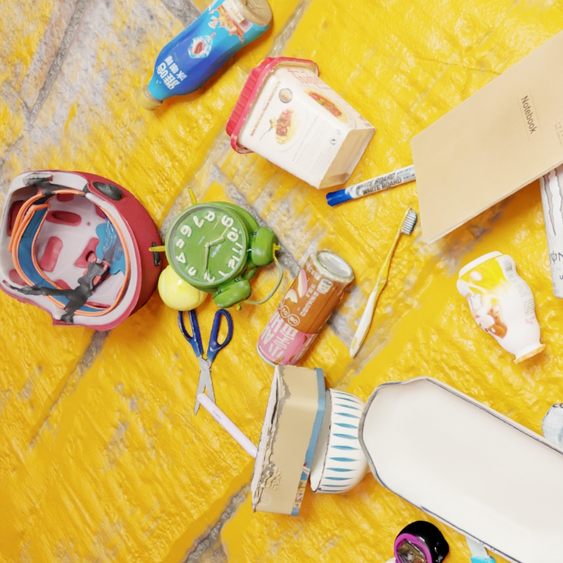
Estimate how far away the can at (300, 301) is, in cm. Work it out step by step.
Edges: (339, 256), (269, 363)
True size ≈ 15.1 cm
Size in the image = √((339 − 269)² + (363 − 256)²) = 128 px
Focal length ≈ 720 px
Depth = focal length × true size ÷ size in the image = 720 × 15.1 ÷ 128 = 84.9 cm
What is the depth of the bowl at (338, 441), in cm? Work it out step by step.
Edges: (350, 393), (330, 493)
True size ≈ 11.6 cm
Size in the image = √((350 − 330)² + (493 − 393)²) = 102 px
Depth = focal length × true size ÷ size in the image = 720 × 11.6 ÷ 102 = 81.9 cm
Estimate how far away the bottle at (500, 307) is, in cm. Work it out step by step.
Edges: (476, 258), (532, 357)
True size ≈ 11.1 cm
Size in the image = √((532 − 476)² + (357 − 258)²) = 114 px
Depth = focal length × true size ÷ size in the image = 720 × 11.1 ÷ 114 = 70.1 cm
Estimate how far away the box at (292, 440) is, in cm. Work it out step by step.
Edges: (305, 367), (273, 513)
True size ≈ 17.4 cm
Size in the image = √((305 − 273)² + (513 − 367)²) = 149 px
Depth = focal length × true size ÷ size in the image = 720 × 17.4 ÷ 149 = 84.1 cm
